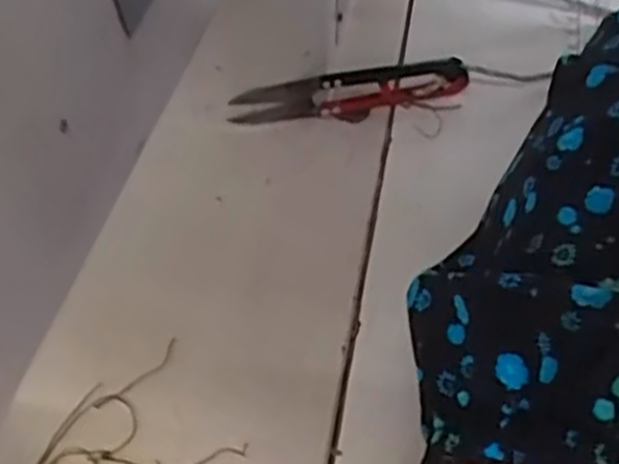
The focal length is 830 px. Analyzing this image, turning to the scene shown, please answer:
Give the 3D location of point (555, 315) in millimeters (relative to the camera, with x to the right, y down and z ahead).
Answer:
(69, 23, 232)

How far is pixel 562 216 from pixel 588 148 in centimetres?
2.7

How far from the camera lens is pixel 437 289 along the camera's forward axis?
26.2 cm

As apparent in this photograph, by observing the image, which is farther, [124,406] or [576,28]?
[576,28]

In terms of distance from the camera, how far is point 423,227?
34.1 cm

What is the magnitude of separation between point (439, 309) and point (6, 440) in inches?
6.10

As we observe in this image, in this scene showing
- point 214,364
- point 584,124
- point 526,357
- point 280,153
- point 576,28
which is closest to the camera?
point 526,357

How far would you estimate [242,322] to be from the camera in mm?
320

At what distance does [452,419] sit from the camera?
0.807ft

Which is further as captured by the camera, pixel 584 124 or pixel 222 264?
pixel 222 264

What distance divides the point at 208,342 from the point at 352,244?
0.236 feet

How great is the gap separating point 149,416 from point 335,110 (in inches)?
6.13

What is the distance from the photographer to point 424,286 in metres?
0.268

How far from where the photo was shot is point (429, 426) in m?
0.254

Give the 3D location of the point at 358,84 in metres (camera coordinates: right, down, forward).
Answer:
(0.022, -0.065, 0.364)

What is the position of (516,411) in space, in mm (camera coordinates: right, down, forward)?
(57, 50, 231)

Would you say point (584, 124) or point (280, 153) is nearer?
point (584, 124)

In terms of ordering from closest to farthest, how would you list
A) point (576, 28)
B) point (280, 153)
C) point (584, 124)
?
point (584, 124)
point (280, 153)
point (576, 28)

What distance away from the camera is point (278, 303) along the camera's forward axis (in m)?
0.326

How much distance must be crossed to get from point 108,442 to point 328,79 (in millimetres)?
173

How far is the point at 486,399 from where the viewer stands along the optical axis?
0.239m

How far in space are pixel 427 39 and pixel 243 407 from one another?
21.1 cm

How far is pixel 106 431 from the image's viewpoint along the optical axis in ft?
0.950
